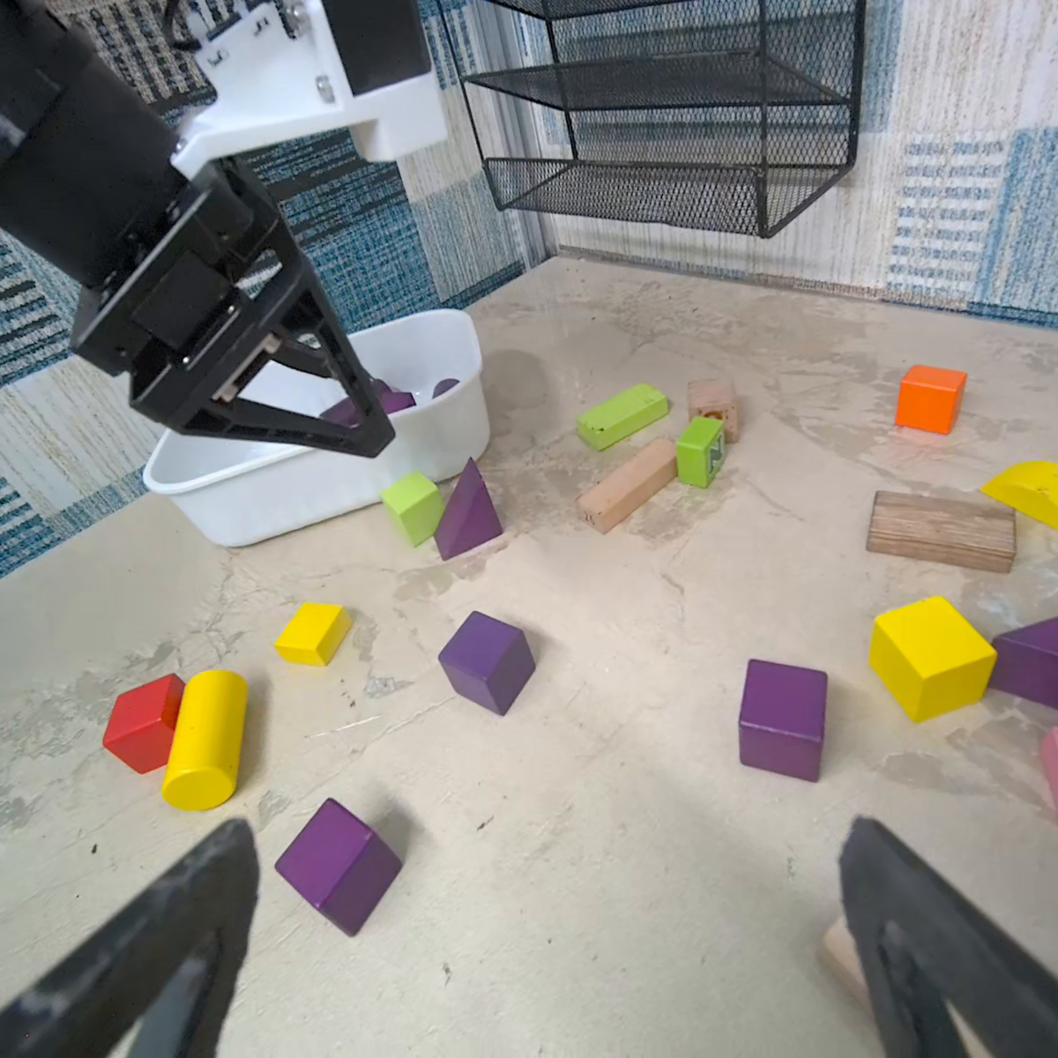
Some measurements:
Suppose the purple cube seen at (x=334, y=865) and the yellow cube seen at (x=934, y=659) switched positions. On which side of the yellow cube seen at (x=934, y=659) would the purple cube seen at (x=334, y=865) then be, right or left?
right

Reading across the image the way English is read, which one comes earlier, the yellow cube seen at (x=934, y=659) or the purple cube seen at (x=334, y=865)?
the purple cube

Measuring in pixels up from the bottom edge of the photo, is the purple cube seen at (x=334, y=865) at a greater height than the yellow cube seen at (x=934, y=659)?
no

